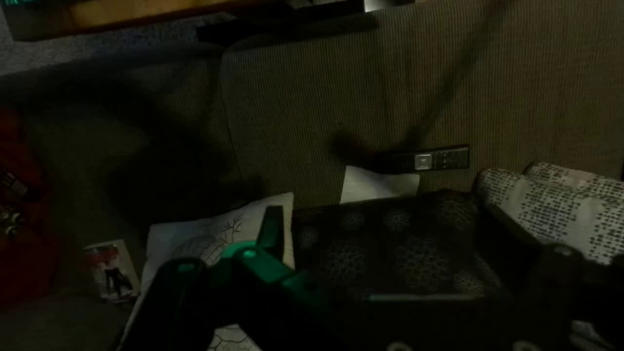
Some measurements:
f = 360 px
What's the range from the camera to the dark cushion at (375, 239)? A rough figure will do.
Close to 70 centimeters.
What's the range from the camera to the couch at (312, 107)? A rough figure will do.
Close to 76 centimeters.
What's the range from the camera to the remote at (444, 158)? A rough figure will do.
Close to 75 centimeters.
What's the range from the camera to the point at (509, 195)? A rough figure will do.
Close to 69 centimeters.
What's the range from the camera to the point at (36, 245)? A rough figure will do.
Close to 92 centimeters.
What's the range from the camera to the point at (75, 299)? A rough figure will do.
Close to 99 centimeters.
